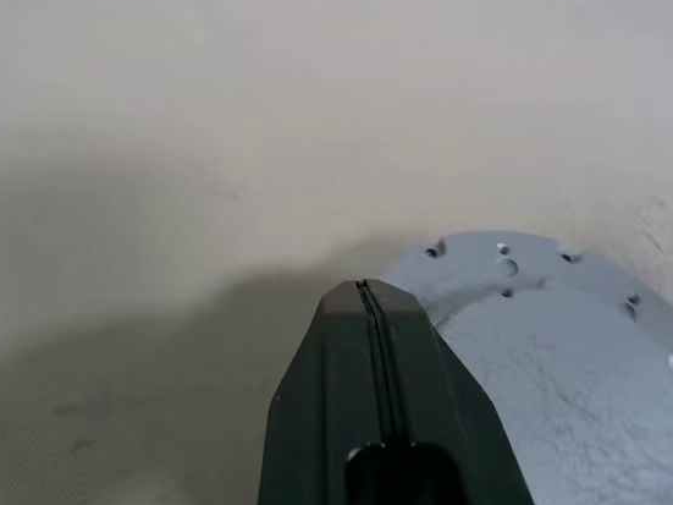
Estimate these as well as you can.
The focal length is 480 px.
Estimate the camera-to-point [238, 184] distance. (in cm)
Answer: around 14.6 centimeters
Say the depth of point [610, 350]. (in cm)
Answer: around 9.7 centimeters
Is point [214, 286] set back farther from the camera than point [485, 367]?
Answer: yes
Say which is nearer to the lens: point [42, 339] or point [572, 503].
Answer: point [572, 503]
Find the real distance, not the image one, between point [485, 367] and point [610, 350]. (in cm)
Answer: around 2.7 centimeters
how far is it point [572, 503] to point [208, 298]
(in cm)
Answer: around 8.9 centimeters
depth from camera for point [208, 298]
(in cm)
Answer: around 12.3 centimeters
